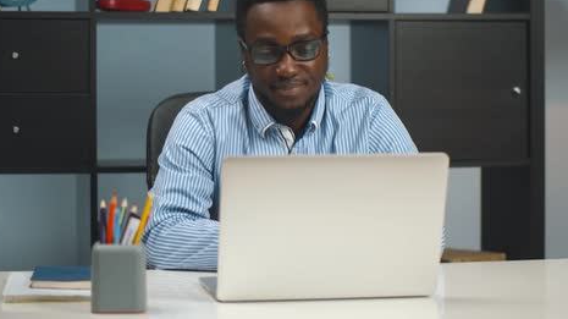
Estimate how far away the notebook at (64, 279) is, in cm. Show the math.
Edge pixels: (30, 277), (91, 277)
Actual size across the view ≈ 8.7 cm
Size in pixels = 91 - 30 = 61 px
Focal length ≈ 1030 px
Distance from the camera = focal length × actual size / size in pixels = 1030 × 8.7 / 61 = 146.9 cm
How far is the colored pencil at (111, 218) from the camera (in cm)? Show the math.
Edge pixels: (114, 192), (108, 244)
Actual size across the view ≈ 6.9 cm
Size in pixels = √((114 - 108)² + (244 - 192)²) = 52 px
Distance from the camera = focal length × actual size / size in pixels = 1030 × 6.9 / 52 = 136.7 cm
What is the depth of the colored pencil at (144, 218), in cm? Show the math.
Edge pixels: (152, 192), (136, 245)
Actual size across the view ≈ 7.3 cm
Size in pixels = √((152 - 136)² + (245 - 192)²) = 55 px
Distance from the camera = focal length × actual size / size in pixels = 1030 × 7.3 / 55 = 136.7 cm
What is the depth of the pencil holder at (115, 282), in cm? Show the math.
Edge pixels: (119, 244), (119, 313)
Actual size across the view ≈ 8.9 cm
Size in pixels = 313 - 244 = 69 px
Distance from the camera = focal length × actual size / size in pixels = 1030 × 8.9 / 69 = 132.9 cm
